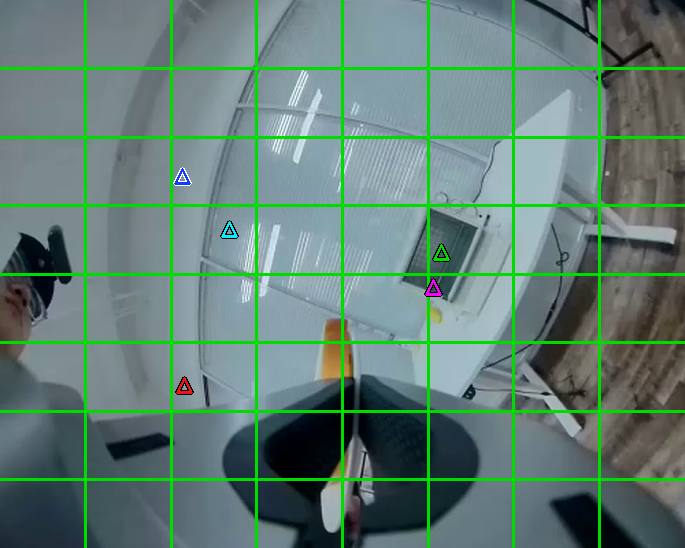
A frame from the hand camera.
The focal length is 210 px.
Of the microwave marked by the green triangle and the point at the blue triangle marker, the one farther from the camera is the point at the blue triangle marker.
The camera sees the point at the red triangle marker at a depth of 182.9 cm.
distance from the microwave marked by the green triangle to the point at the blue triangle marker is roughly 190.5 cm
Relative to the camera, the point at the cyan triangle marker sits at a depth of 131.2 cm.
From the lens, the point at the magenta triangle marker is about 86.9 cm away.
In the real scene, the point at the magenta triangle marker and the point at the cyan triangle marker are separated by 131.2 cm, point to point.
